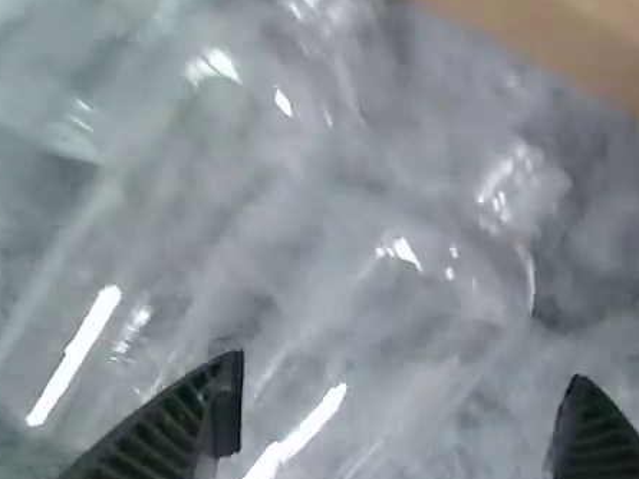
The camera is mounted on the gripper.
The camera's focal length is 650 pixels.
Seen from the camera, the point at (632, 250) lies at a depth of 0.16 m.
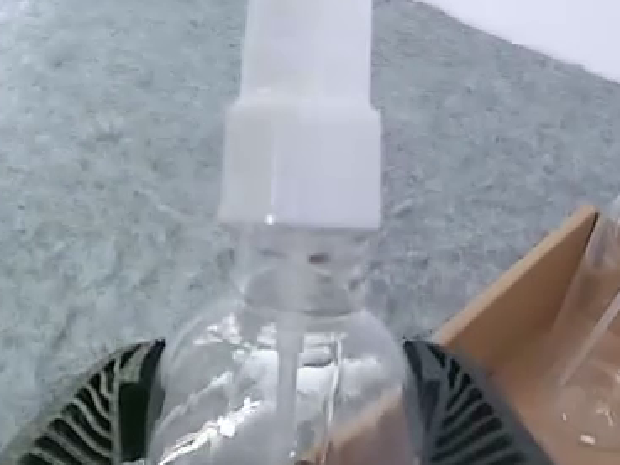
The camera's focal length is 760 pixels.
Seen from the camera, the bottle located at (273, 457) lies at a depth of 0.11 m.
